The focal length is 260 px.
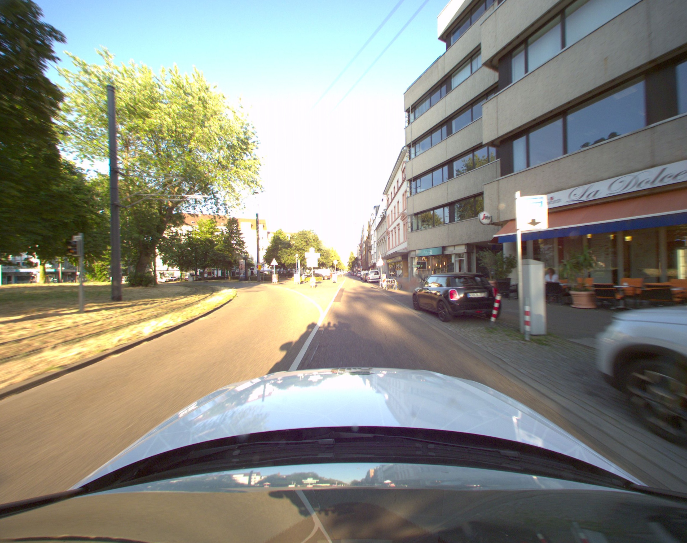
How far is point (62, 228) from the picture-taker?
24.4 meters

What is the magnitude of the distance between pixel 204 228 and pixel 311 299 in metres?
49.6

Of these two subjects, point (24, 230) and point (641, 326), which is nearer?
point (641, 326)

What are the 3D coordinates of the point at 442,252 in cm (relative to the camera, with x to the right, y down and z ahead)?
(889, -161, 2427)

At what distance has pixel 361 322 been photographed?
7.92 metres

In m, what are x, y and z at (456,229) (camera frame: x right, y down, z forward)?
(9.40, -3.46, 22.39)

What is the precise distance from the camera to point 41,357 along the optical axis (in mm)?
4918

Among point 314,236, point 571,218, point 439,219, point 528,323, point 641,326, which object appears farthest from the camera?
point 314,236

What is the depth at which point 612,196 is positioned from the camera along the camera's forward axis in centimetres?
849

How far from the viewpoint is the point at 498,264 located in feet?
40.4

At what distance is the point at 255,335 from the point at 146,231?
22.3 metres

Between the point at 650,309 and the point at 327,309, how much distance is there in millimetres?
8876

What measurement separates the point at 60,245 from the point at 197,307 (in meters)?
21.1

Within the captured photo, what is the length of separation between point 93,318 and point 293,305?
742cm

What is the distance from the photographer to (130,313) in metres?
11.0

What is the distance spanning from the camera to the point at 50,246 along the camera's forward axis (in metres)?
19.7

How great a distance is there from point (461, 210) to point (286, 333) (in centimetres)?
2224

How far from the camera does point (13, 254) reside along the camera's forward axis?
31.6 feet

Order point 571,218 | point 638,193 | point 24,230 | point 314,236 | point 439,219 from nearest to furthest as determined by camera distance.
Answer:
point 638,193 → point 571,218 → point 24,230 → point 439,219 → point 314,236

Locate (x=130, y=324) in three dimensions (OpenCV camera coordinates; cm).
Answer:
(-699, 172, 823)

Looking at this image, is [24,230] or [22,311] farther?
[24,230]

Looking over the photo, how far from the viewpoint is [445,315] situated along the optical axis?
749 cm

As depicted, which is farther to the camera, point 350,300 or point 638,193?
point 350,300
